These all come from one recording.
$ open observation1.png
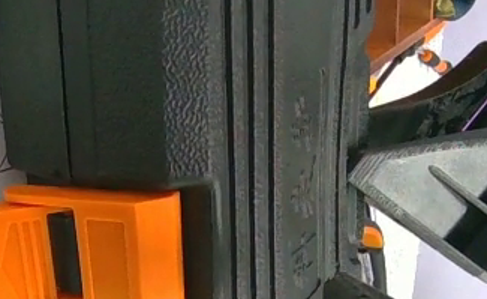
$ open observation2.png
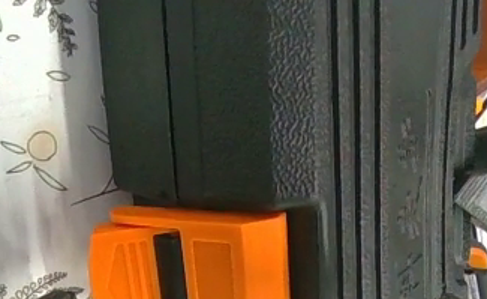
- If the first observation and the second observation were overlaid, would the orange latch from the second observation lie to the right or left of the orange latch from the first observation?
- Right
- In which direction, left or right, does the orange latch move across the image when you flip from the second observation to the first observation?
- Left
